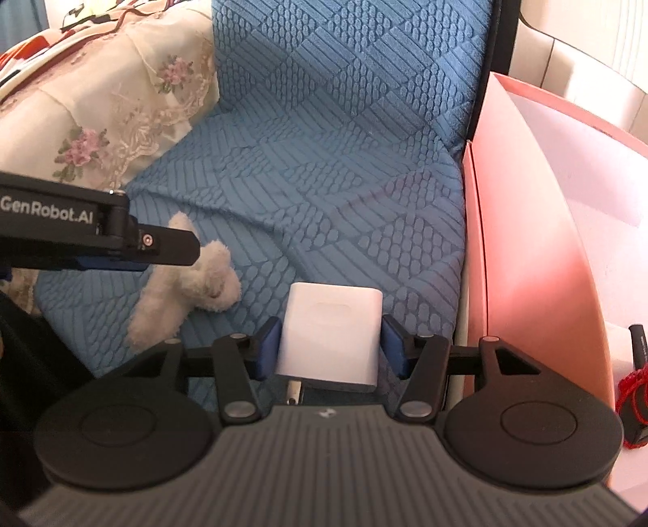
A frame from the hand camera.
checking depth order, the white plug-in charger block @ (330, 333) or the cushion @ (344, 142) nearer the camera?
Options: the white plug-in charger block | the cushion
the white plug-in charger block
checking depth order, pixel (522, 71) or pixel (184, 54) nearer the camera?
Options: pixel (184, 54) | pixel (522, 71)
pixel (184, 54)
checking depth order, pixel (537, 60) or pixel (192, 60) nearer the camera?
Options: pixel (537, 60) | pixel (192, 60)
pixel (192, 60)
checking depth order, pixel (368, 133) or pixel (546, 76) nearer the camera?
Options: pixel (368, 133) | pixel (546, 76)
pixel (368, 133)
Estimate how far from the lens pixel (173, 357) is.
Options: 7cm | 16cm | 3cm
7cm
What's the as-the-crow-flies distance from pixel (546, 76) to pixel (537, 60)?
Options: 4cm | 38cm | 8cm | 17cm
8cm
